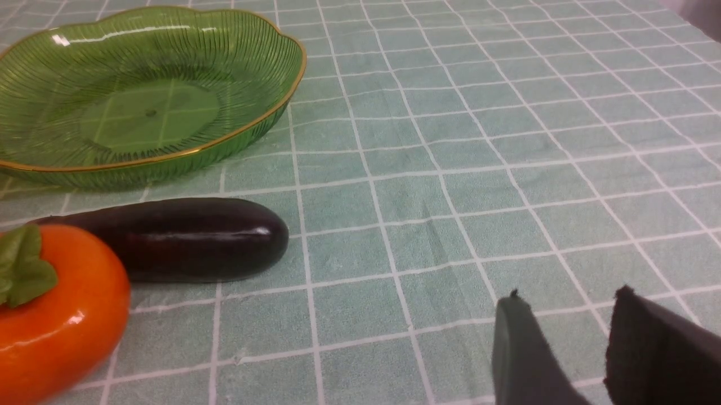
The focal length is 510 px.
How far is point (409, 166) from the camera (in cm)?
36.2
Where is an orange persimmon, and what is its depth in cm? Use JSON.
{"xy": [63, 310], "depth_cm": 20.6}
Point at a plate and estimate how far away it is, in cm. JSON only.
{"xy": [143, 91], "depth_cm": 44.0}
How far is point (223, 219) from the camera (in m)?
0.266
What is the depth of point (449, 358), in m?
0.247
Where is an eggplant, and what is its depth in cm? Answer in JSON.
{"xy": [181, 239], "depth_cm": 26.0}
